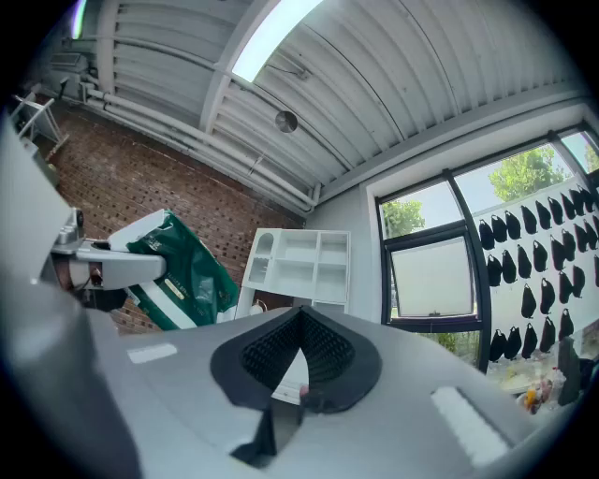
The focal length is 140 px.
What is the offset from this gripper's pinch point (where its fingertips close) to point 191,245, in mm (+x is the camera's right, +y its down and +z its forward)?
(-117, -43, 29)

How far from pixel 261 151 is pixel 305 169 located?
65.6cm

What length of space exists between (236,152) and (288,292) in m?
1.548

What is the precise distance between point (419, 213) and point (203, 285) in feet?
6.102

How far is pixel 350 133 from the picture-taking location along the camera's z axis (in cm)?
129.3

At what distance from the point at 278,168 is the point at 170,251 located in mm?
2093

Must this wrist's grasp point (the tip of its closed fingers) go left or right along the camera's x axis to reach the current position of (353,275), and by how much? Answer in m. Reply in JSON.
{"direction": "right", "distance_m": 0.517}

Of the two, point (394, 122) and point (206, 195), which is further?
point (206, 195)

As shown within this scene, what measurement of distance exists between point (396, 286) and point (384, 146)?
159.1 centimetres

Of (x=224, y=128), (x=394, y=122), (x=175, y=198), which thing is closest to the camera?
(x=394, y=122)

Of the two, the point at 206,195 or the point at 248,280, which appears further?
the point at 206,195

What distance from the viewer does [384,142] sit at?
1.285m

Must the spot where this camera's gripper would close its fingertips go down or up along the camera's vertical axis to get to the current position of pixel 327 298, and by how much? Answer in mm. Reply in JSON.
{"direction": "down", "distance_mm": 445}

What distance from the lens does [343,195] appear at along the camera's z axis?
187.1cm

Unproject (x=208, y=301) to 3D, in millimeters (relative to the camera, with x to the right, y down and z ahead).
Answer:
(-105, 74, 135)

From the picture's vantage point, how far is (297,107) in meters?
1.119

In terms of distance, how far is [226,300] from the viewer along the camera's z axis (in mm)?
145

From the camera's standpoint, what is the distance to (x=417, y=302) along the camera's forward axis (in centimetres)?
112.5

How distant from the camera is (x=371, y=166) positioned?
147.4 centimetres

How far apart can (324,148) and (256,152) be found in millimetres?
889

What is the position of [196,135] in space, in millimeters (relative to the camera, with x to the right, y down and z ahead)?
(-1099, -1069, 1081)

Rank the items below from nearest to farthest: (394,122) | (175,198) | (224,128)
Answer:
(394,122) < (175,198) < (224,128)

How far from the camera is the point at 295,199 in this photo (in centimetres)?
193.7

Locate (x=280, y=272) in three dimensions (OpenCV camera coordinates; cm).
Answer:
(-21.8, 37.5, 144.5)

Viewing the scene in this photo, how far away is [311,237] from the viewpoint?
1490 mm

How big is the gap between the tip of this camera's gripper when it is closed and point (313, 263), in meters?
1.173

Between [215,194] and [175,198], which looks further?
[215,194]
